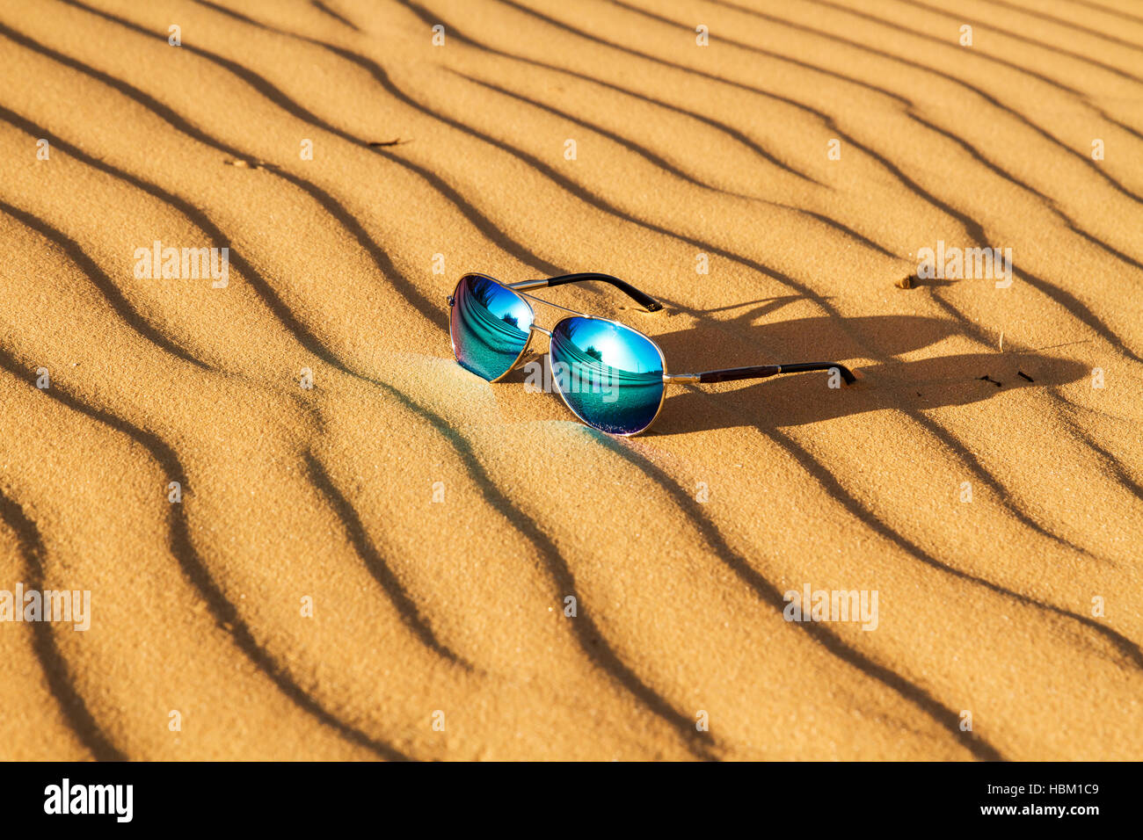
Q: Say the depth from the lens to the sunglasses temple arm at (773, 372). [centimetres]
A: 61.0 centimeters
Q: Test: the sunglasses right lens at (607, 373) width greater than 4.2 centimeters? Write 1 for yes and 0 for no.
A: 1
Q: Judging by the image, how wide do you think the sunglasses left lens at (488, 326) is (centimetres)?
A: 4.8 centimeters
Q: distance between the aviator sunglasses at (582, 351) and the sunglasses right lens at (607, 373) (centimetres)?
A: 1.9 centimeters
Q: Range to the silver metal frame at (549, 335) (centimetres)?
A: 63.3 centimeters
